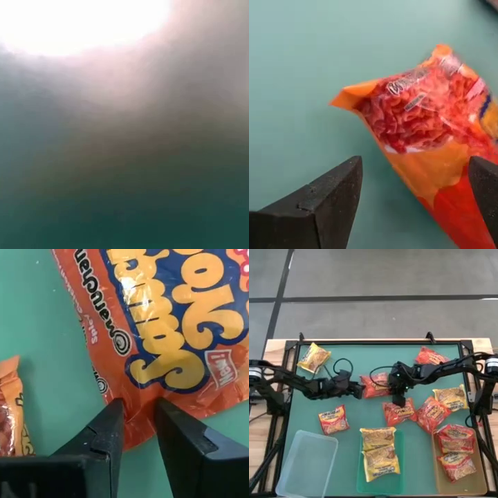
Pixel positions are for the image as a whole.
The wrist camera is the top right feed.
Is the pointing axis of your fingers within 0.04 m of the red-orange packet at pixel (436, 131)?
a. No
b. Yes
b
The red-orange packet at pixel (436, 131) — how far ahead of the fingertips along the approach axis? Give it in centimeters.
1.2 cm
